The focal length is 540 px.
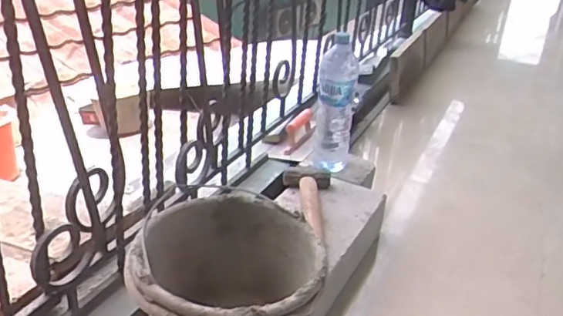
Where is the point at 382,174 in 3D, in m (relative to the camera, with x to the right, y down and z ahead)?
(0.531, 0.087, 2.872)

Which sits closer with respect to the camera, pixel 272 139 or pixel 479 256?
pixel 479 256

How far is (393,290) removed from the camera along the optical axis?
1032 mm

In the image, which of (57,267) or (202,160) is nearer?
(57,267)

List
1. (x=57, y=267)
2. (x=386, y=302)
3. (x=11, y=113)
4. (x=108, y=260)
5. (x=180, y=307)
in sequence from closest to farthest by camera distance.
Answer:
(x=180, y=307) < (x=57, y=267) < (x=108, y=260) < (x=386, y=302) < (x=11, y=113)

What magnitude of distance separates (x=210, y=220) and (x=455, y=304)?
20.58 inches

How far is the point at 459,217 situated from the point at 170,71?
2.709 ft

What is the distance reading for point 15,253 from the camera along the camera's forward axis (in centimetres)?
87.1

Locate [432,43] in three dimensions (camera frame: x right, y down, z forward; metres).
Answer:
(0.642, -0.488, 2.318)

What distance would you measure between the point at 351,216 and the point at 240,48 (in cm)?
40.8

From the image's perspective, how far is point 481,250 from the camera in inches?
47.47

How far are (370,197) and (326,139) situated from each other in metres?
0.16

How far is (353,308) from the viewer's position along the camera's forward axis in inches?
39.26

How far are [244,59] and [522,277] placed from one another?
0.73 meters

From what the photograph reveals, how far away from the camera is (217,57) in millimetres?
1031

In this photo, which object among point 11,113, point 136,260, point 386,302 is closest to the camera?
point 136,260

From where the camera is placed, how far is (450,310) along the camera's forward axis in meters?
1.00

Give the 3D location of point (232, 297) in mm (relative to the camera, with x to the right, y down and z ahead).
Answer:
(-73, 210, 817)

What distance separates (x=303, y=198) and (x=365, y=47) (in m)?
1.05

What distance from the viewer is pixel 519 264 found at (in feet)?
3.77

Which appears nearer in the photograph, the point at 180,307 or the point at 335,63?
the point at 180,307

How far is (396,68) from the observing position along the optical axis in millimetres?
1895

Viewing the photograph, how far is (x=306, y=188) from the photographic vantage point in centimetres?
115.1
